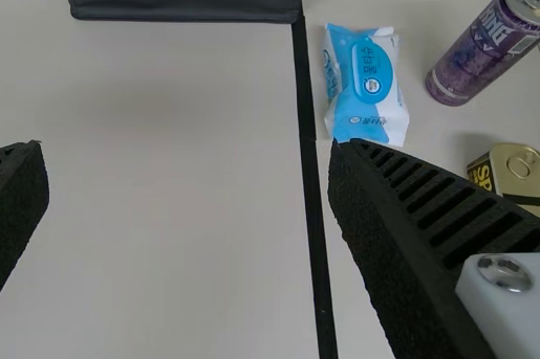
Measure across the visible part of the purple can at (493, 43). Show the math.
True size ≈ 5.8 cm
Edge pixels: (474, 20), (512, 65)
Size in pixels = √((512 - 474)² + (65 - 20)²) = 59 px
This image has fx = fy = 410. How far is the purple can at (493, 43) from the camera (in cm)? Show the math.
Distance = focal length · true size / size in pixels = 410 · 5.8 / 59 = 40.3 cm
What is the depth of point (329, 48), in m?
0.483
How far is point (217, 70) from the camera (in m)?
0.508
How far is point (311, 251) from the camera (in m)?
0.420
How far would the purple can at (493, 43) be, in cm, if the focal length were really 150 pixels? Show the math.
Distance = focal length · true size / size in pixels = 150 · 5.8 / 59 = 14.7 cm
